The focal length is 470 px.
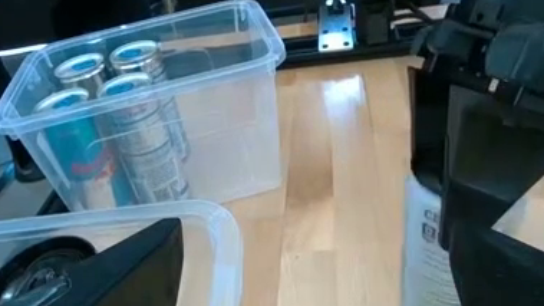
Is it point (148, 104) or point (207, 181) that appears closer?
point (148, 104)

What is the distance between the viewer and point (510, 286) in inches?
3.23

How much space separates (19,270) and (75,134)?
203 millimetres

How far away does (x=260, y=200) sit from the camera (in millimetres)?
484

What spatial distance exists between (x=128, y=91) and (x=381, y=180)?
10.38 inches

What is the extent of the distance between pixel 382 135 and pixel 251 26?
19.3 cm

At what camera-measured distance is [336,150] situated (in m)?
0.531

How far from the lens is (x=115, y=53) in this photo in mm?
497

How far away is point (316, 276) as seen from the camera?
39.6 cm

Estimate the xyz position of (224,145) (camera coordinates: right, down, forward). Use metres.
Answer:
(-0.046, -0.007, 0.448)

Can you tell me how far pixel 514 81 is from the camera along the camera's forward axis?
5.94 inches

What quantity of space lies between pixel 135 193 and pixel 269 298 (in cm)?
17.9

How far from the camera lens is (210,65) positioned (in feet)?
1.843

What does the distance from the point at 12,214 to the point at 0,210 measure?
0.084 m

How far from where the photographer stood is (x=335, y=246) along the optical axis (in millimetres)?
419

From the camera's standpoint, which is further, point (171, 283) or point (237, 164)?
point (237, 164)

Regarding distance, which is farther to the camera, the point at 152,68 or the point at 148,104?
the point at 152,68

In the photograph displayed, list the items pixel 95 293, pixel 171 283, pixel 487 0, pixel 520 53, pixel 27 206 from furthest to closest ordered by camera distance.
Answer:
pixel 27 206
pixel 487 0
pixel 520 53
pixel 171 283
pixel 95 293

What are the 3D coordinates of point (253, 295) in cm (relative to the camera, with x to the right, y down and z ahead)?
(-1.6, 12.0, 38.9)

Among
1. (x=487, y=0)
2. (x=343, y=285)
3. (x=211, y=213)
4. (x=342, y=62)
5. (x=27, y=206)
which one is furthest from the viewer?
(x=27, y=206)

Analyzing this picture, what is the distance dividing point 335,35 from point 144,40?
329mm

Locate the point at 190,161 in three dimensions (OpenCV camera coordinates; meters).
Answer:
(-0.081, 0.009, 0.454)

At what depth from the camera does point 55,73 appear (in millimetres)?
485
